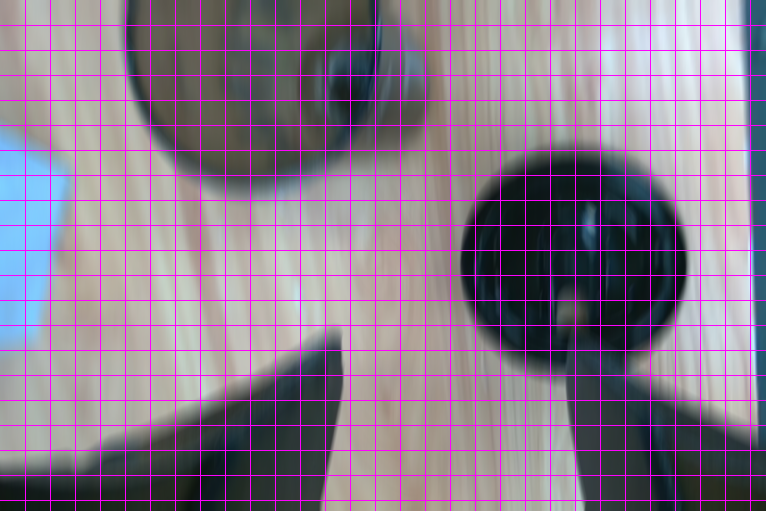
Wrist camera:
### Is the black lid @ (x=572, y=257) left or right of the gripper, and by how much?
Relative to the jaws, the side-to-side position of the black lid @ (x=572, y=257) is 0.049 m right.

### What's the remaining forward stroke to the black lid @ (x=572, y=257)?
Along the tool axis, the black lid @ (x=572, y=257) sits beyond the tool tip by 0.077 m.

